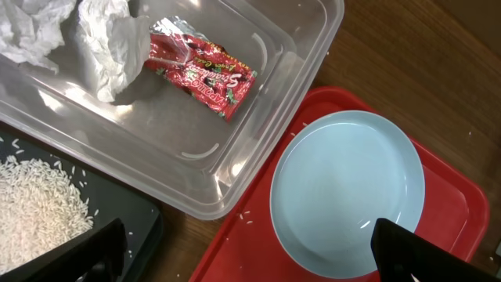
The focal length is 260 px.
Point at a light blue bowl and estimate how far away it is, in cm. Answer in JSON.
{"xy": [348, 177], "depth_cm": 29.6}
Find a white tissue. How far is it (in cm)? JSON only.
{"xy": [115, 34], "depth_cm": 21.3}
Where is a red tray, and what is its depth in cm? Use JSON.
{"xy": [246, 257], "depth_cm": 27.9}
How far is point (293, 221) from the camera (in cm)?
28.4
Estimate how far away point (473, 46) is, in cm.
32.4
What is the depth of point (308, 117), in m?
0.285
